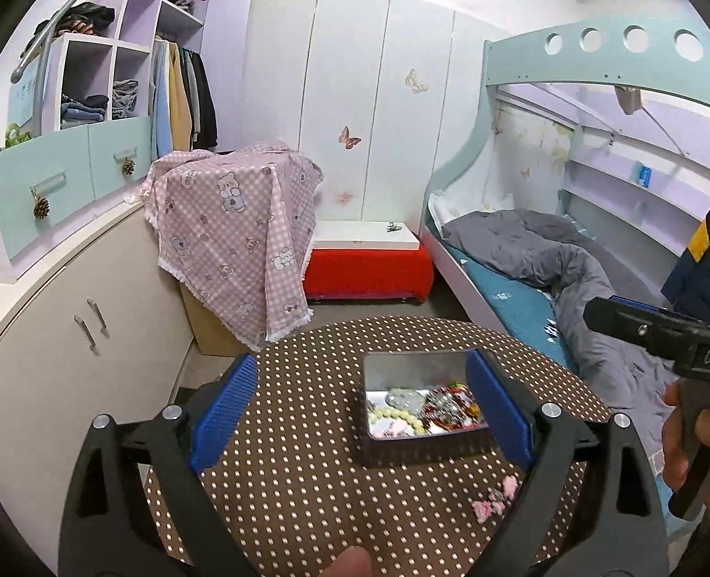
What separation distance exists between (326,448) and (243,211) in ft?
2.59

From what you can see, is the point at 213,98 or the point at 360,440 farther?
the point at 213,98

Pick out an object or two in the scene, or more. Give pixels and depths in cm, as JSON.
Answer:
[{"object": "metal tin", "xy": [420, 406], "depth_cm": 28.4}, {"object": "brown polka-dot cloth", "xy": [287, 452], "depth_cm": 23.3}]

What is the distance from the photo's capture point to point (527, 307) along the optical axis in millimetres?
949

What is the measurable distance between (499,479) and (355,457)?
0.483 feet

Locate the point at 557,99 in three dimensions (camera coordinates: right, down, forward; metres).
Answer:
(1.381, -1.272, 1.236)

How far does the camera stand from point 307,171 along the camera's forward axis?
1.23m

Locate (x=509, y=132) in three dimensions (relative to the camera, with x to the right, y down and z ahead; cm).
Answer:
(98.6, -98.9, 142.2)

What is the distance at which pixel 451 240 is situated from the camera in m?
1.38

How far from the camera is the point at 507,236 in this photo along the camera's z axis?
4.159 feet

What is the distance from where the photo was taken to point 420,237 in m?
1.74

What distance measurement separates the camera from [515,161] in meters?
1.53

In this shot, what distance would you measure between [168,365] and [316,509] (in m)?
1.00

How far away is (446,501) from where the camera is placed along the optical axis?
0.637 feet

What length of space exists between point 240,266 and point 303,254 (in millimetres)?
431

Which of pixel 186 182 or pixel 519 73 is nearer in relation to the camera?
pixel 186 182

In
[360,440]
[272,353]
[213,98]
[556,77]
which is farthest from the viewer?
[213,98]

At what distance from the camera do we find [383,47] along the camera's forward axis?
1.12 m
